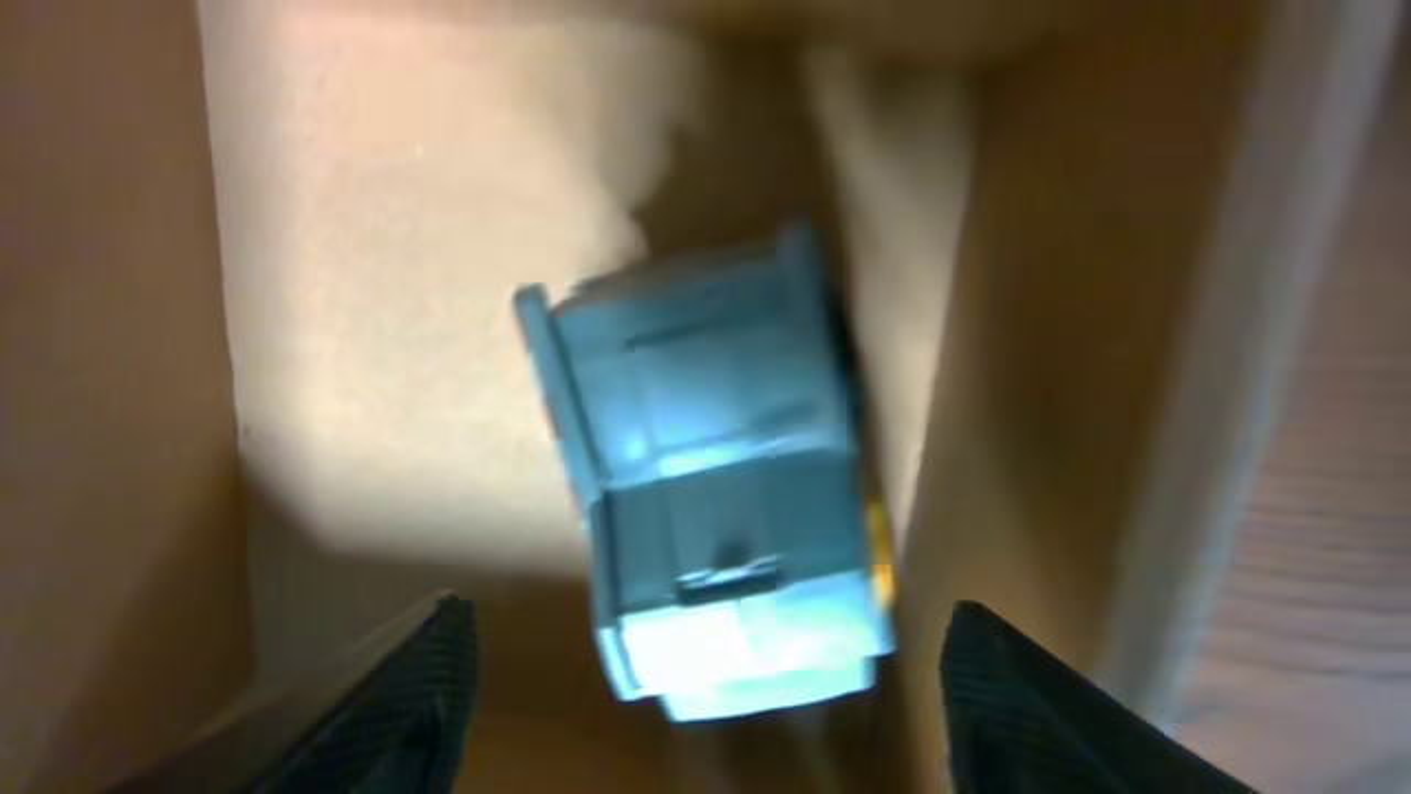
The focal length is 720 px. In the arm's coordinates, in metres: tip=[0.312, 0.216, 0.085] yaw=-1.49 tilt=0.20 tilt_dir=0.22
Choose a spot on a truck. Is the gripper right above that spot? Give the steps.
Truck: at (706, 477)
Spot straight below the gripper: (701, 591)
Gap right in the picture: about 0.000 m
Gap up in the picture: about 0.015 m
Picture right, in the arm's axes = (cos(yaw), sin(yaw)) = (cos(-1.49), sin(-1.49)) = (0.081, -0.997)
Picture up, in the arm's axes = (-sin(yaw), cos(yaw)) = (0.997, 0.081)
Move = gap right * picture right + gap up * picture up = 0.000 * (0.081, -0.997) + 0.015 * (0.997, 0.081) = (0.015, 0.001) m
Goal = tip + move = (0.312, 0.216) + (0.015, 0.001) = (0.327, 0.217) m
Distance to move = sqrt(0.015^2 + 0.001^2) = 0.015 m
Lined up (within 0.02 m)? 0.015 < 0.02, so yes
